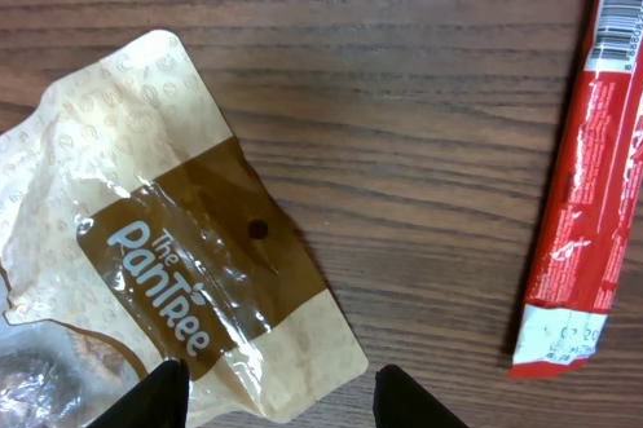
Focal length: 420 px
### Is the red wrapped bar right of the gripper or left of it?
right

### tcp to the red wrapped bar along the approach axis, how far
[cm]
around 6.3 centimetres

